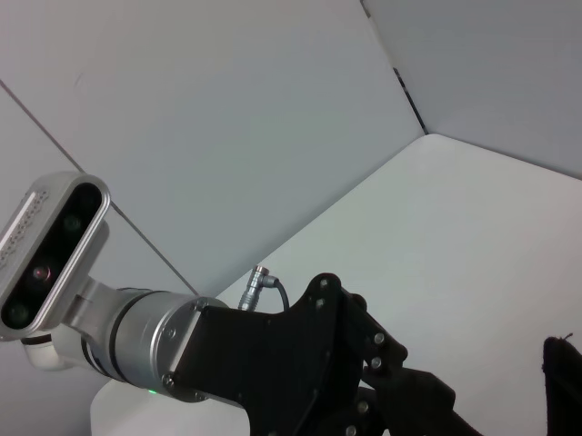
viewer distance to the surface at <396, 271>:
58.9 centimetres.
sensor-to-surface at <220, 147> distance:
69.7 centimetres.
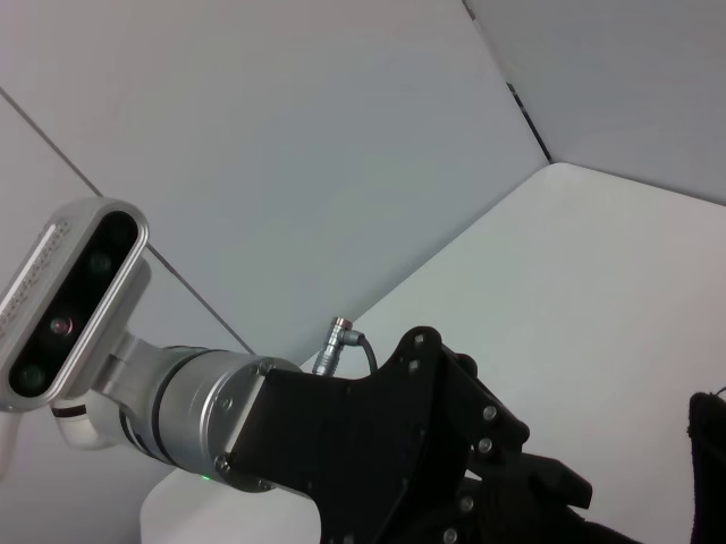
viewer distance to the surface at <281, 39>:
65.0 centimetres.
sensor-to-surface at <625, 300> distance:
54.2 centimetres.
